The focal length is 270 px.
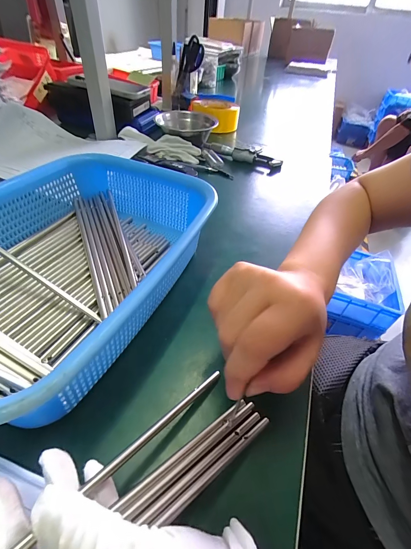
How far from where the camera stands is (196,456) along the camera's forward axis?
167mm

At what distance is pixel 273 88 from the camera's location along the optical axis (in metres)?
1.682

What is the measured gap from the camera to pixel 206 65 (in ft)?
3.143

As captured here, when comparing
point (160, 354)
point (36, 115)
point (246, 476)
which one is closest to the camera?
point (246, 476)

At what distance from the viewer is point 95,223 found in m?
0.321

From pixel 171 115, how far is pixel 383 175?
0.437 metres

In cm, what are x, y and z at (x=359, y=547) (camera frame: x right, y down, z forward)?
(13.9, 24.6, 24.7)

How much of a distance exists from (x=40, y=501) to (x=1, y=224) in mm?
259

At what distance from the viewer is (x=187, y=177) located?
313mm

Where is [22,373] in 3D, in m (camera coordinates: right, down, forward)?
(-0.130, 0.070, 0.194)

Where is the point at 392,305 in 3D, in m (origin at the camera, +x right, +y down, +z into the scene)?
(0.635, 0.106, 0.932)

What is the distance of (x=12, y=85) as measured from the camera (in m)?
0.602

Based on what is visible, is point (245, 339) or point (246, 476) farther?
point (246, 476)

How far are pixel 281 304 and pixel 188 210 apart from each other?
20.7cm

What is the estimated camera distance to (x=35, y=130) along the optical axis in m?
0.512

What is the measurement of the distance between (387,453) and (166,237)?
0.311m

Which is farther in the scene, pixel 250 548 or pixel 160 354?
pixel 160 354

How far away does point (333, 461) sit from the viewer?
27.7cm

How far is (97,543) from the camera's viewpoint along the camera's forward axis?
0.365 ft

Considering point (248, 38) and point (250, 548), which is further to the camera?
point (248, 38)

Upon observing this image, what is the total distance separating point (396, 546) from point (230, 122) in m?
0.718

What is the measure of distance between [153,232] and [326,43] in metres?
1.856

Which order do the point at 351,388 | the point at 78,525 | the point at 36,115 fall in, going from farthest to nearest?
the point at 36,115
the point at 351,388
the point at 78,525
